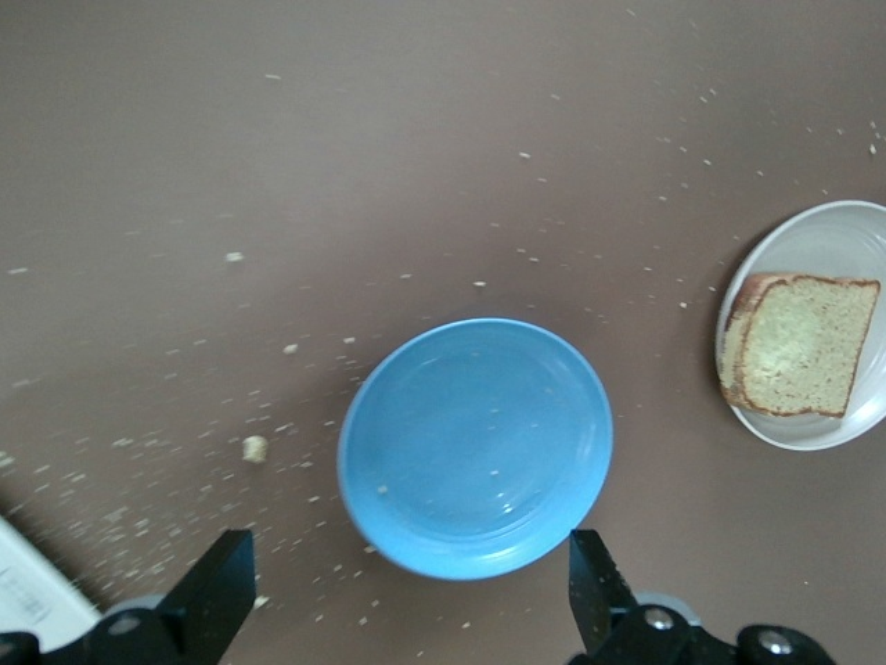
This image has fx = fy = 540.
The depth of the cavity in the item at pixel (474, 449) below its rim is 19 mm.
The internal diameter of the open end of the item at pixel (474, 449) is 189 mm.
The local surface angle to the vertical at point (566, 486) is 64 degrees.
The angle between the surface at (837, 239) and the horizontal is 7 degrees.
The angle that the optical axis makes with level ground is 75 degrees.
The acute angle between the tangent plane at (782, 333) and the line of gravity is 80 degrees.
